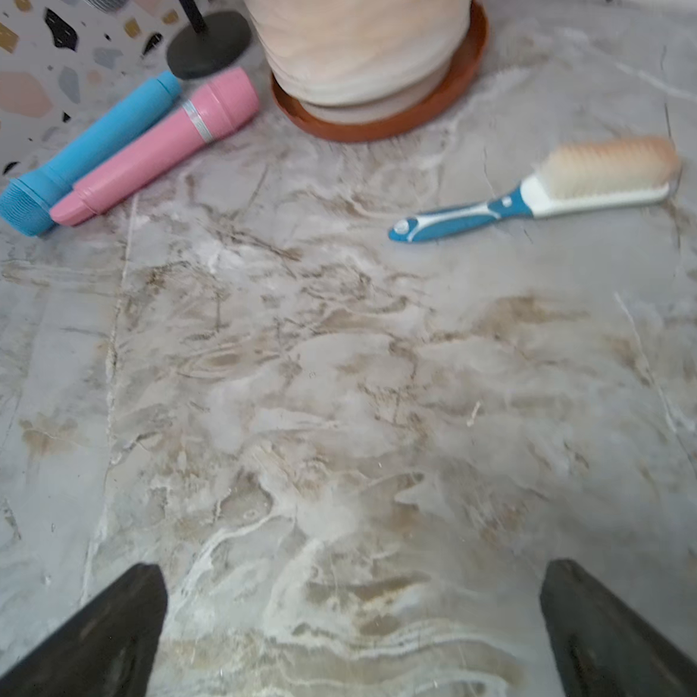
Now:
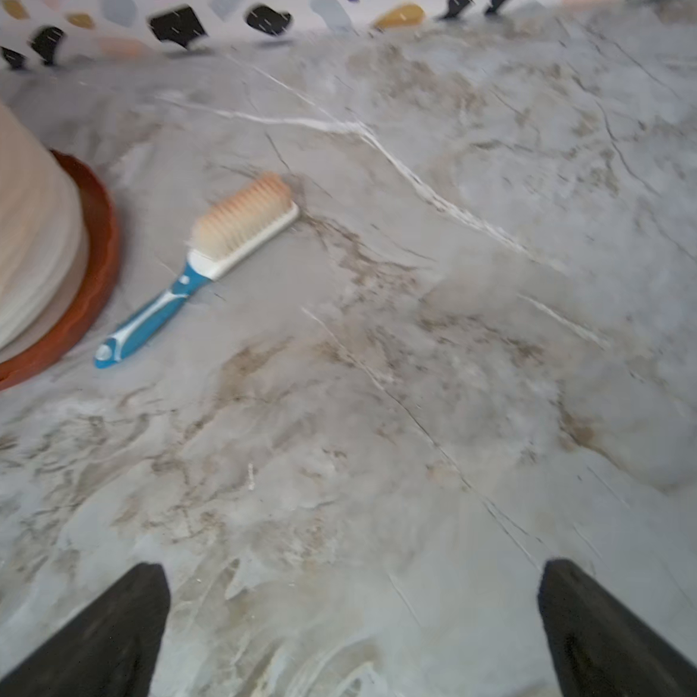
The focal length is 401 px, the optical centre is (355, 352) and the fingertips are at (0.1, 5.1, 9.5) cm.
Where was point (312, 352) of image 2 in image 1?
[602, 342]
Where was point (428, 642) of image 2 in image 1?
out of view
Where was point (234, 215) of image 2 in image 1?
[601, 161]
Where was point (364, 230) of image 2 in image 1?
out of view
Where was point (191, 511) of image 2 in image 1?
[403, 404]
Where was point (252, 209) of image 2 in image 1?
[624, 165]
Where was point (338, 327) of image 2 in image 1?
[651, 335]
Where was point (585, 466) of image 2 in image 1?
out of view
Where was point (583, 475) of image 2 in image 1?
out of view
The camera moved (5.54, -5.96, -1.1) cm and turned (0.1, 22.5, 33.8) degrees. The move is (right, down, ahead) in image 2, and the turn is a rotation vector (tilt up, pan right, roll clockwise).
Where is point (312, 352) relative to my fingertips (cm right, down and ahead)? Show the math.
Match in image 1: (602, 342)
Lens distortion: small
Corrected for the turn = (602, 342) rotated by (-0.1, -22.5, -33.8) degrees = (388, 267)
Shift in y = 267 - 352 = -85 px
Pixels from centre = 267 - 352 = -85 px
Depth = (focal length · move down - pixels from centre · move ahead) / shift = (401 · (-5.96) - (-85) · (-1.1)) / (-85) = (-2389.96 - 93.5) / (-85) = -2483.46 / (-85) = 29.2 cm
Right of the camera = (x - centre x) · depth / focal length = (312 - 355) · 29.2 / 401 = -3.1 cm
Down from the camera = (y - centre y) · depth / focal length = (352 - 352) · 29.2 / 401 = 0.0 cm
Offset = (right, down, depth) - fingertips = (-3.1, 0.0, 29.2) - (0.1, 5.1, 9.5) = (-3.2, -5.1, 19.7) cm
If I closed now, would that point be between the fingertips? no
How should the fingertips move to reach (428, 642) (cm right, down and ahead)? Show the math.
Match in image 1: out of view, so can't triangulate
Depth by eye ≈ 22.5 cm
Right of the camera ≈ 4.2 cm
Down from the camera ≈ 15.2 cm
Offset = (right, down, depth) - fingertips = (4.2, 15.2, 22.5) - (0.1, 5.1, 9.5) = (4.1, 10.1, 13.0) cm
If I closed now, would that point be between the fingertips? no
